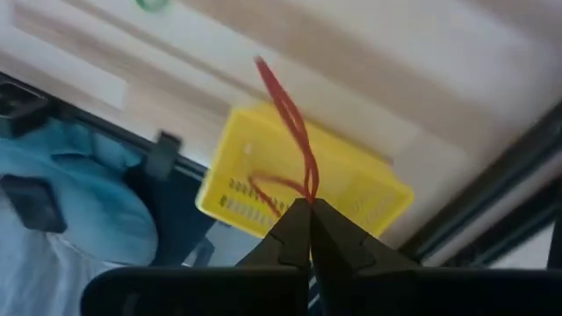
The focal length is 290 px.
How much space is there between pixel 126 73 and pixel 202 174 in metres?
0.122

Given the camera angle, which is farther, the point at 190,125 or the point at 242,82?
the point at 190,125

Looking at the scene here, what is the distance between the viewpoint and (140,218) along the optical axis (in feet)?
2.221

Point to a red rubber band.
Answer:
(288, 114)

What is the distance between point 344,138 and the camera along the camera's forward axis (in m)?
0.264

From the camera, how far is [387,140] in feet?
0.849

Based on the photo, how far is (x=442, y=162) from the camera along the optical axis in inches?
10.32

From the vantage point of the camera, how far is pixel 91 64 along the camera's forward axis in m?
0.264

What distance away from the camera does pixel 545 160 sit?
23.2 centimetres

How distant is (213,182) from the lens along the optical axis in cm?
24.7

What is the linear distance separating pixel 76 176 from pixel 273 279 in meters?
0.614

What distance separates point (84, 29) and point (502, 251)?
1.468 feet

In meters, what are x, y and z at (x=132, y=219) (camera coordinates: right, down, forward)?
(-0.349, 0.138, 0.655)

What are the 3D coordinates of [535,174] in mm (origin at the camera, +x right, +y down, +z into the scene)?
(216, 12, 242)

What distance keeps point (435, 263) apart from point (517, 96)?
196 mm

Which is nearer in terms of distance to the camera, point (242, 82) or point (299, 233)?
point (299, 233)

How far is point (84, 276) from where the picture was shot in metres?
0.631

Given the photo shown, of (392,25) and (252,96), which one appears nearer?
(392,25)

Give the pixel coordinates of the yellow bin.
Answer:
[351,197]
